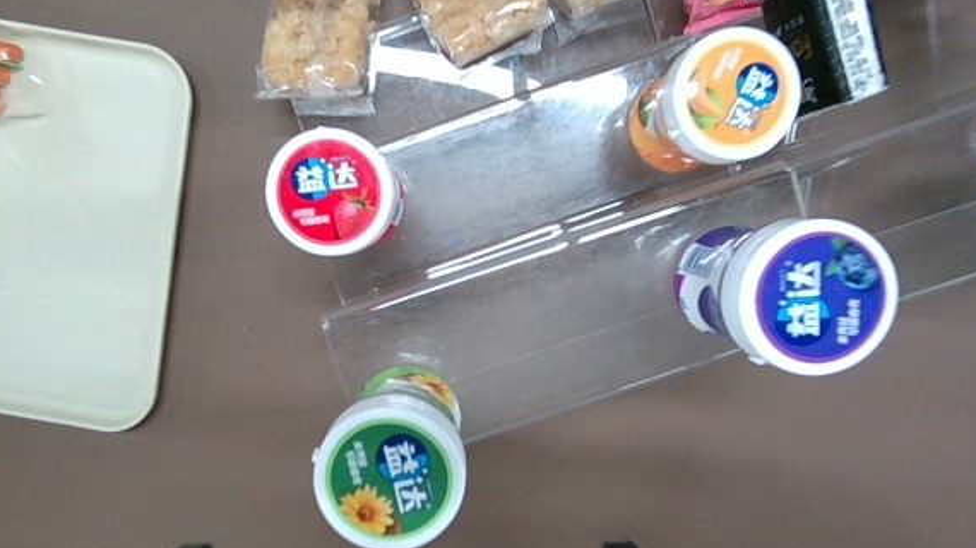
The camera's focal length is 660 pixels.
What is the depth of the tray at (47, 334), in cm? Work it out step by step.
Physical size ≈ 27.1 cm
Edge pixels: (3, 413), (49, 29)
Size in the image = √((49 − 3)² + (413 − 29)²) = 387 px
Distance from the camera = focal length × physical size ÷ size in the image = 660 × 27.1 ÷ 387 = 46.2 cm
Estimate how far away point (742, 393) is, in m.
0.47
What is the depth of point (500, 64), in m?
0.44
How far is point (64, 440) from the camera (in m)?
0.47
